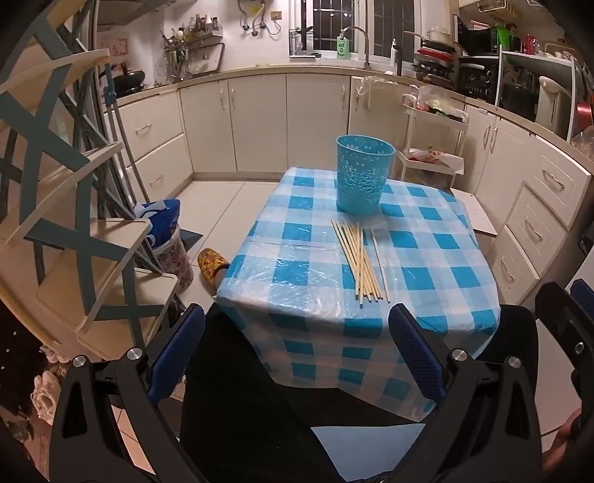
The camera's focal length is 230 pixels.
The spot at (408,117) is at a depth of 111.0 centimetres.
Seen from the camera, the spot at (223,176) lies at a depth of 160.0 centimetres.
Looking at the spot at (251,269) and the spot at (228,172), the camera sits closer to the spot at (251,269).
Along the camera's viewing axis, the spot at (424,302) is 33.4 centimetres out.
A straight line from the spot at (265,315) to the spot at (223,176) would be 147.7 centimetres long.
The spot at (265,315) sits 34.0 centimetres from the camera.
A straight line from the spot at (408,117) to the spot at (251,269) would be 130.6 centimetres long.
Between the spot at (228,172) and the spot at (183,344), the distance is 165.2 centimetres.
